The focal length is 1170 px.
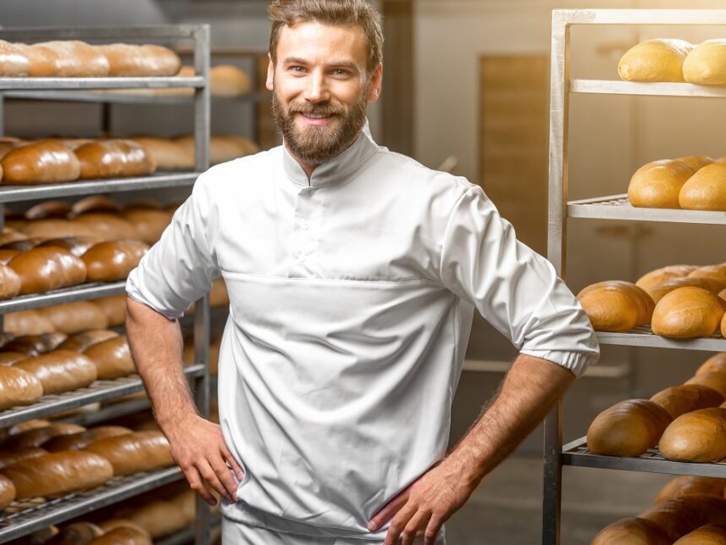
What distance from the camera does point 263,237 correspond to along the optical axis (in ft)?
7.01

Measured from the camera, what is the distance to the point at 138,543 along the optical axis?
319 centimetres

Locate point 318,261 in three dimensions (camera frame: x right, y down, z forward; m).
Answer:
(-0.08, -0.02, 2.08)

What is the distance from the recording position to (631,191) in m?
2.43

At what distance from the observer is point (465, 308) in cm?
215

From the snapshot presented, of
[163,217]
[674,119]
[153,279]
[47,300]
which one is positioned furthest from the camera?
[674,119]

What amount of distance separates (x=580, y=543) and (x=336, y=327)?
99.0 inches

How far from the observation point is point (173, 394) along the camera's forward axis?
2310 millimetres

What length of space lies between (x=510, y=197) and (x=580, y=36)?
0.81 meters

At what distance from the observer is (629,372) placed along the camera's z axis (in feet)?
18.2

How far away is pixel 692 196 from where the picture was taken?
7.69ft

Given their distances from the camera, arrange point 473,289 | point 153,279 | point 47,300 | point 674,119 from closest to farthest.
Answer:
point 473,289
point 153,279
point 47,300
point 674,119

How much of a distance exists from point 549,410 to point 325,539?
1.53ft

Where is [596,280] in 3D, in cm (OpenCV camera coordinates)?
(111, 4, 558)

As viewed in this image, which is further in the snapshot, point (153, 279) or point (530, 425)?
point (153, 279)

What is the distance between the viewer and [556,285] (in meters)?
2.02

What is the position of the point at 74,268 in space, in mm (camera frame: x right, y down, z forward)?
(-769, -11, 3087)

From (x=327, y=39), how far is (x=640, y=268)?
383 cm

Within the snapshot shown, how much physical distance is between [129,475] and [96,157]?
897 mm

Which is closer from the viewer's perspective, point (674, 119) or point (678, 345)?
point (678, 345)

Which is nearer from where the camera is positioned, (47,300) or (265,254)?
(265,254)

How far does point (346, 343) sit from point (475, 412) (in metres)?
3.70

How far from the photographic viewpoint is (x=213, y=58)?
5421 mm
